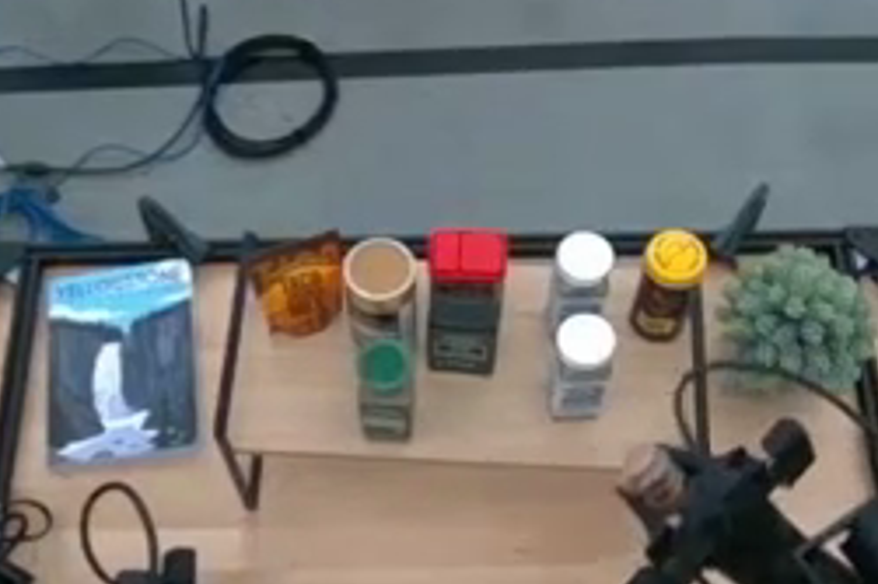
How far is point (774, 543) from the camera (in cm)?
76.5
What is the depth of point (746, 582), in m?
0.771
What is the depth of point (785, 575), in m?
0.752
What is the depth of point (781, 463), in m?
0.798
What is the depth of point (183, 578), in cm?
89.7
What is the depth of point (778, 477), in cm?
81.5
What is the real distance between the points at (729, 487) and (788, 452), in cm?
8.6
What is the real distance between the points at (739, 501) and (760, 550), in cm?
4.6
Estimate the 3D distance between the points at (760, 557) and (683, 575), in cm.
6.3
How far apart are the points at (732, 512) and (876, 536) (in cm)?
9.3
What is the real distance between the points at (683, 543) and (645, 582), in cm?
5.8
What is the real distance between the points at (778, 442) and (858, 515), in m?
0.110
